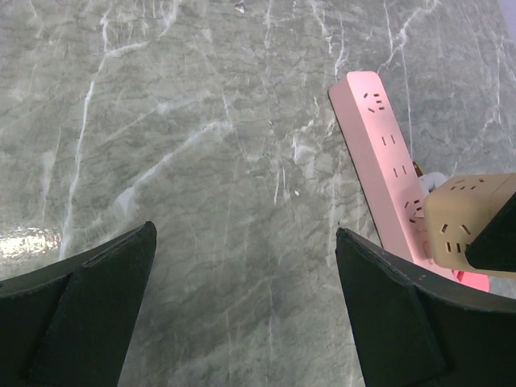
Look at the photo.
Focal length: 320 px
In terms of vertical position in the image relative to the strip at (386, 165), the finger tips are further down.
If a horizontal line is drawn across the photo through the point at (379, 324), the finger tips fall above it.
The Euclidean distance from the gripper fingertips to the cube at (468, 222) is 15 centimeters.
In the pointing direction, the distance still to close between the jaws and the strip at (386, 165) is 10 centimeters.
